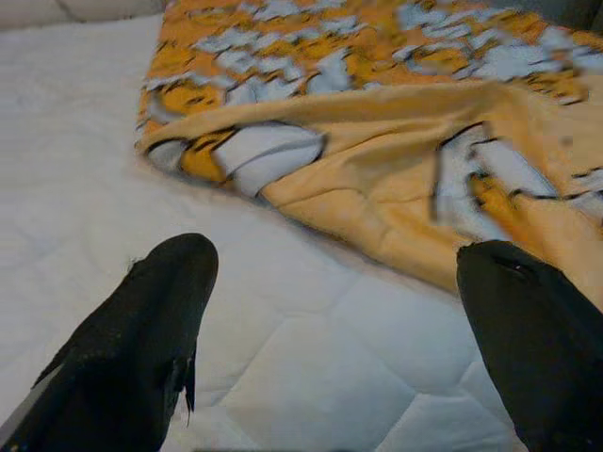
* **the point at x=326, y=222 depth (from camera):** 13.9 in
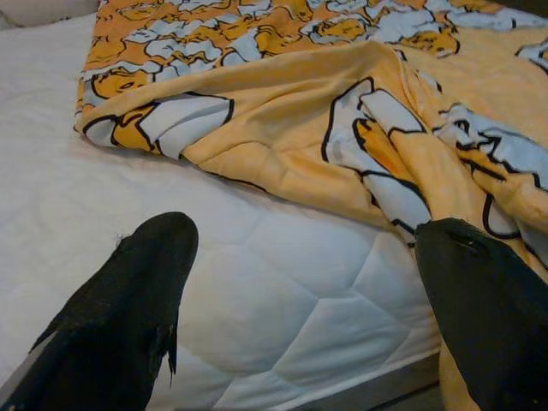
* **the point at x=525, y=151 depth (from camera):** 12.8 in
